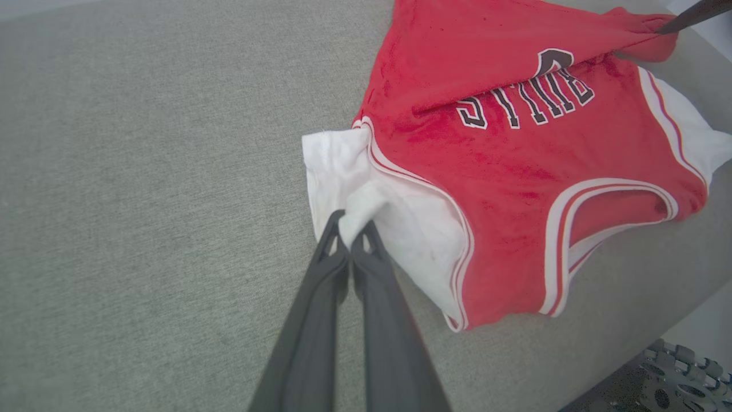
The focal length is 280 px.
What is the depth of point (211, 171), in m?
0.192
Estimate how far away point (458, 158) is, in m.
0.217
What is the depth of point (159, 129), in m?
0.203
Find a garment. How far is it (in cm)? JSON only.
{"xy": [522, 149], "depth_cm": 22.5}
